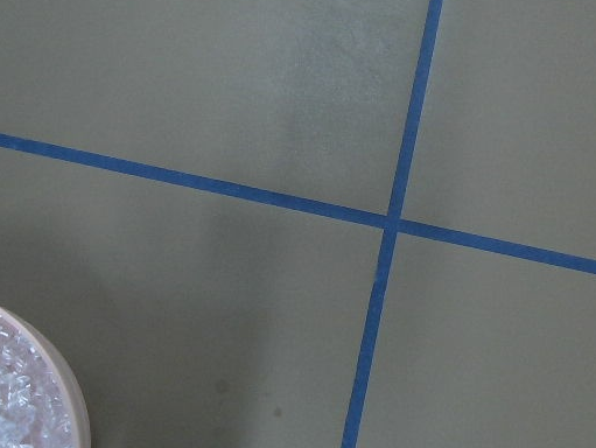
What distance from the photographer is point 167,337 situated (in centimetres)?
38.0

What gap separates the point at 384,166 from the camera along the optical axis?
0.41m

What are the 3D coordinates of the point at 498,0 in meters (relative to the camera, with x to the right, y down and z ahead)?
(0.156, -0.174, 0.433)

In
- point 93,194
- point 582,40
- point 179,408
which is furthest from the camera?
point 582,40

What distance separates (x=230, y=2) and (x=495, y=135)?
228 millimetres

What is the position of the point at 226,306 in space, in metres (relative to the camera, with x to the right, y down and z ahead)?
(-0.051, 0.059, 0.385)

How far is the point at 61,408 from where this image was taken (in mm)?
329

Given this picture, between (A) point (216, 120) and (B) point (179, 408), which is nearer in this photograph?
(B) point (179, 408)

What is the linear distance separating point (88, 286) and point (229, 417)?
5.44 inches

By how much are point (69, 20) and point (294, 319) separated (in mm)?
290

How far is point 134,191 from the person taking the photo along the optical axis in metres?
0.40

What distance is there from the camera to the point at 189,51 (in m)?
0.42

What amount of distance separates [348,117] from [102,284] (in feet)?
0.72

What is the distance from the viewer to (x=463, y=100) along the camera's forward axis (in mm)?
418

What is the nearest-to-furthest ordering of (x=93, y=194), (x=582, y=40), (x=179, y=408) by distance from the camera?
(x=179, y=408), (x=93, y=194), (x=582, y=40)

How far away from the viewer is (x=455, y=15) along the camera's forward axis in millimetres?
430

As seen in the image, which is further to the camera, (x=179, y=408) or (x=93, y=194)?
(x=93, y=194)

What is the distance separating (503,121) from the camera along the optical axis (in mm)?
416

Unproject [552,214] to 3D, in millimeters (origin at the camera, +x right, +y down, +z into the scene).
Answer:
(187, -7, 404)

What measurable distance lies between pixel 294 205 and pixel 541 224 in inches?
7.16

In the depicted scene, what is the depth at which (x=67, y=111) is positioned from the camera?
1.335 feet

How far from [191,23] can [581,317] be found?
364 millimetres
